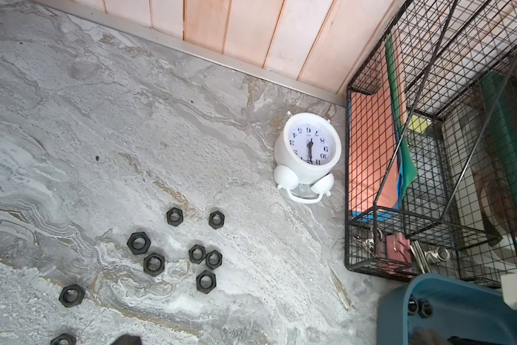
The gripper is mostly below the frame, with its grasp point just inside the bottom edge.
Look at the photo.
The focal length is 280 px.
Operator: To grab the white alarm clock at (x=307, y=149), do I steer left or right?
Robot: right
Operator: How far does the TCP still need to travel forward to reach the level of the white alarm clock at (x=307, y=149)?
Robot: 30.5 cm
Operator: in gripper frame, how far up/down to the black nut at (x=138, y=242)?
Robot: 10.7 cm down
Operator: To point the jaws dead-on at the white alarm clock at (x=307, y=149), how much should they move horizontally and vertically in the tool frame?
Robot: 4.3 cm to the right; 5.3 cm down
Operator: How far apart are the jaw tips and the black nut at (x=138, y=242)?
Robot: 26.0 cm
